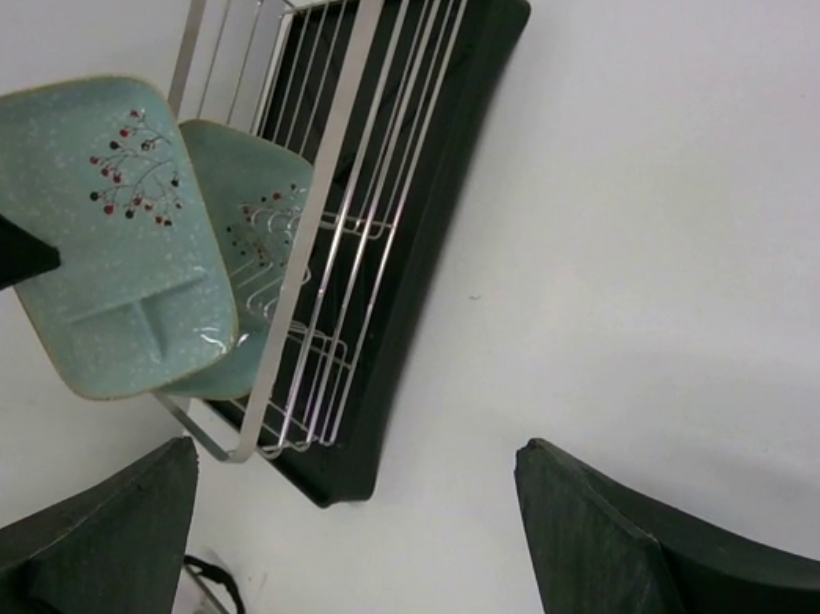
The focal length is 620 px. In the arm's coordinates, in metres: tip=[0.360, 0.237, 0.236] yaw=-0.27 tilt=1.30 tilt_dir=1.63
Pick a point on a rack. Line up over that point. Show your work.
Rack: pixel (327, 165)
Where the gripper would land: (741, 494)
Offset right in the picture ≈ -0.150 m
Offset up in the picture ≈ 0.202 m
Picture right, in the arm's axes = (cos(yaw), sin(yaw)) = (cos(-0.27), sin(-0.27)) = (0.964, -0.267)
Picture up, in the arm's axes = (-sin(yaw), cos(yaw)) = (0.267, 0.964)
Move = offset right × picture right + offset up × picture up = -0.150 × (0.964, -0.267) + 0.202 × (0.267, 0.964) = (-0.091, 0.235) m
New position = tip + move = (0.360, 0.237) + (-0.091, 0.235) = (0.269, 0.472) m
Length of the move = √((-0.091)² + 0.235²) = 0.252 m
Lined up before the move (within 0.02 m)? 0.252 ≥ 0.02, so no
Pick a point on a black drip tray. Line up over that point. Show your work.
Black drip tray: pixel (435, 212)
Where the gripper would land: (741, 494)
Offset right in the picture ≈ -0.157 m
Offset up in the picture ≈ 0.212 m
Picture right, in the arm's axes = (cos(yaw), sin(yaw)) = (cos(-0.27), sin(-0.27)) = (0.964, -0.267)
Picture up, in the arm's axes = (-sin(yaw), cos(yaw)) = (0.267, 0.964)
Move = offset right × picture right + offset up × picture up = -0.157 × (0.964, -0.267) + 0.212 × (0.267, 0.964) = (-0.095, 0.246) m
New position = tip + move = (0.360, 0.237) + (-0.095, 0.246) = (0.265, 0.483) m
Length of the move = √((-0.095)² + 0.246²) = 0.264 m
Lined up before the move (within 0.02 m)? 0.264 ≥ 0.02, so no
